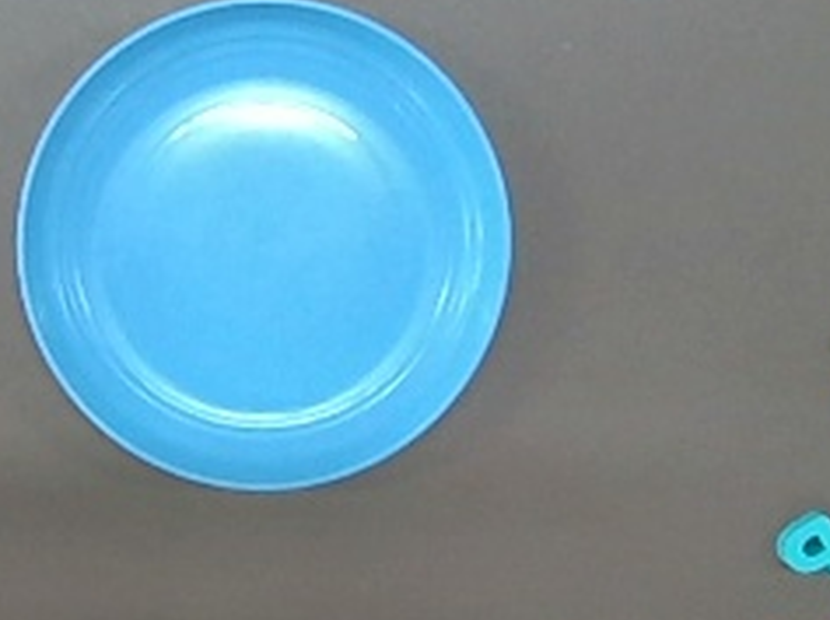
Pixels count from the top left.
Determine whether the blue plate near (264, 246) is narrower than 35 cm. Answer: yes
